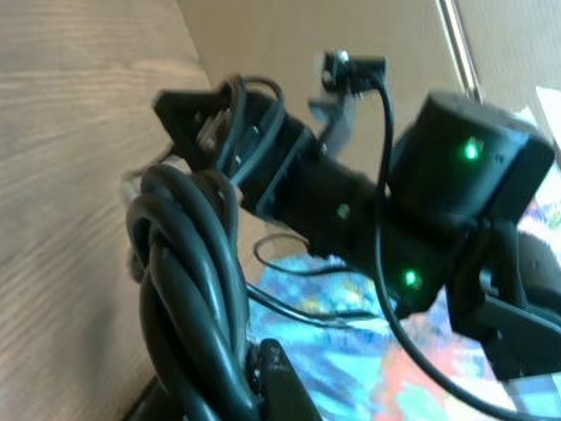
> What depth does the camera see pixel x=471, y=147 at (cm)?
approximately 24.6 cm
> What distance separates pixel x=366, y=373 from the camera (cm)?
approximately 104.7 cm
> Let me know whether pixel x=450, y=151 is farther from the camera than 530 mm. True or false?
false
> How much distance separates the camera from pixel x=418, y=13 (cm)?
approximately 76.5 cm
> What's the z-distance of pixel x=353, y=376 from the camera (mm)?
approximately 1059 mm
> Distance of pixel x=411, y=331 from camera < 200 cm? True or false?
true
